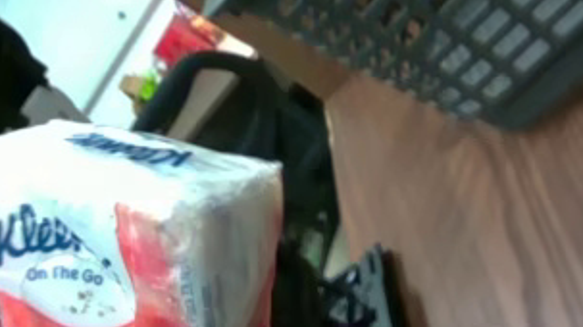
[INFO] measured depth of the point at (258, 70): 1.86 m
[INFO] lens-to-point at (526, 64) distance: 0.52 m
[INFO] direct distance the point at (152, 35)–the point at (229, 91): 0.65 m
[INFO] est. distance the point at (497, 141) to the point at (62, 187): 0.53 m
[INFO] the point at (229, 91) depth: 2.00 m
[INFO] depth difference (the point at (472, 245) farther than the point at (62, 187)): 0.44 m
